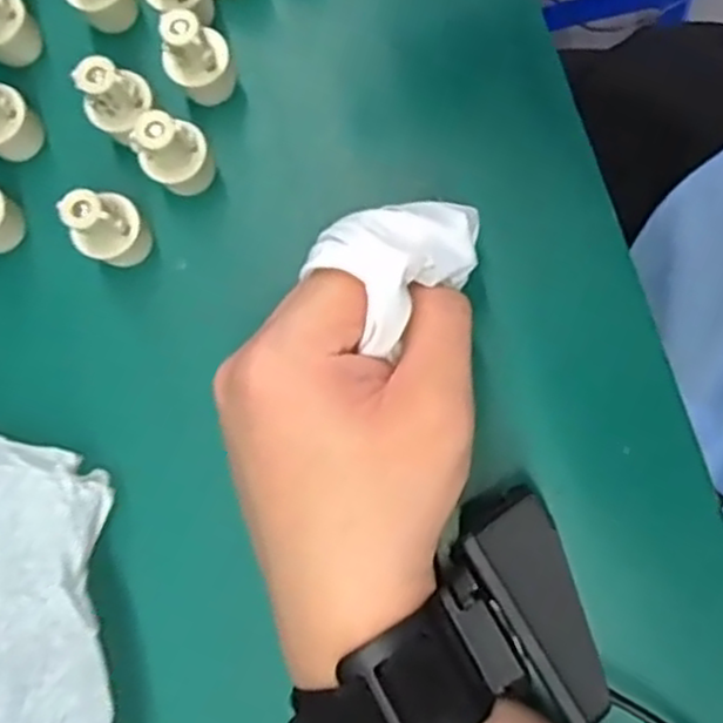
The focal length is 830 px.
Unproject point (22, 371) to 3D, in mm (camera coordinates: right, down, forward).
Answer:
(-126, 3, 324)

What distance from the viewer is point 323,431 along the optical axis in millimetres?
234

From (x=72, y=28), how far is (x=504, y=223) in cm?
19.0

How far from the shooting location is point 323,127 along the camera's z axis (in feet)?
1.07

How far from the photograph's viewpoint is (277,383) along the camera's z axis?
23.5 centimetres

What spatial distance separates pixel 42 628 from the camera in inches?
10.95

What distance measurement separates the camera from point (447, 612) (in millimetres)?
258

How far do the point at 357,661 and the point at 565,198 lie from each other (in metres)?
0.18

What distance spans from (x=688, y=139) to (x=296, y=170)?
20.5 centimetres

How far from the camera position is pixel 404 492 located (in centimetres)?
23.9

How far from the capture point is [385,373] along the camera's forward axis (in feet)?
0.83

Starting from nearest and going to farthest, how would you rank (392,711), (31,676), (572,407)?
(392,711), (31,676), (572,407)

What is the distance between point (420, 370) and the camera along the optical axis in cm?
24.4

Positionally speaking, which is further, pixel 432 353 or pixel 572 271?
pixel 572 271

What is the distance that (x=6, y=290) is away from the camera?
327 mm

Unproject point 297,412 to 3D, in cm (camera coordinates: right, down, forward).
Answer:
(-1.7, 1.4, 23.4)

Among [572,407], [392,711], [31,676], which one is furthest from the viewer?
[572,407]

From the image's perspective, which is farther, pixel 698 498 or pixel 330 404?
pixel 698 498

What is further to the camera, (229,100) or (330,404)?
(229,100)

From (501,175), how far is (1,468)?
203mm

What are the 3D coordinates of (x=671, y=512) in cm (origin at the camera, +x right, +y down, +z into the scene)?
(11.2, 5.4, 29.7)

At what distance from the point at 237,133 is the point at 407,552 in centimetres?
17.7

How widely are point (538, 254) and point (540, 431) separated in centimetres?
6.6
